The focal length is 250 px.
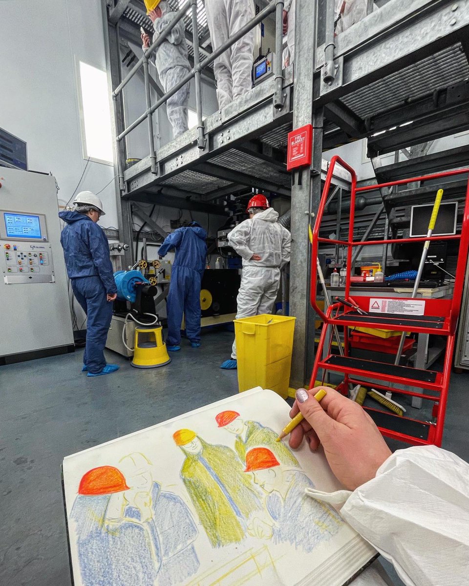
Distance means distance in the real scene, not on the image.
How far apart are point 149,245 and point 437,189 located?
388cm

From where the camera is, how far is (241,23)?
2150mm

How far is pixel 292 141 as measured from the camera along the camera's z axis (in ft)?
5.62

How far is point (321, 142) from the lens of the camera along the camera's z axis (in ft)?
5.67

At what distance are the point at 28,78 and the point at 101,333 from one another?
3.37 m

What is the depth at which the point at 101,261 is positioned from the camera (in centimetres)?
220

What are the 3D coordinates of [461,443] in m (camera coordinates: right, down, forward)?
(1.19, 0.79, 1.32)

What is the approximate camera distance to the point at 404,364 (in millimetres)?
2033

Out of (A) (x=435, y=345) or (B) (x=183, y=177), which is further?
(B) (x=183, y=177)

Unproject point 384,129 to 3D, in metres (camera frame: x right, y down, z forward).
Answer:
(1.24, -1.36, 2.09)

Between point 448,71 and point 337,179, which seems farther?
point 337,179

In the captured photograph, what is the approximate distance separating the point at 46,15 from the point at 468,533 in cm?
554

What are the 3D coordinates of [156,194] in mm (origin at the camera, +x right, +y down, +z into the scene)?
(-1246, -1574, 4035)

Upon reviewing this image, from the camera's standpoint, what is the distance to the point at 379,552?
1.42ft

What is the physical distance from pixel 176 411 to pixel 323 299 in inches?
67.6

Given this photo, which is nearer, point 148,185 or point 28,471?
point 28,471

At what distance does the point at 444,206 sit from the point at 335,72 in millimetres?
1382

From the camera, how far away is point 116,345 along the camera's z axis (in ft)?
9.36

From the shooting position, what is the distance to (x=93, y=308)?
228 centimetres

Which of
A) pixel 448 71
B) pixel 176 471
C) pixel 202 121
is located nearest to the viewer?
pixel 176 471

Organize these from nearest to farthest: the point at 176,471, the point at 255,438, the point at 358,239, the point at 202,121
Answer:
the point at 176,471 < the point at 255,438 < the point at 202,121 < the point at 358,239

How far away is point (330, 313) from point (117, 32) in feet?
17.3

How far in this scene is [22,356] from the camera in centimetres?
268
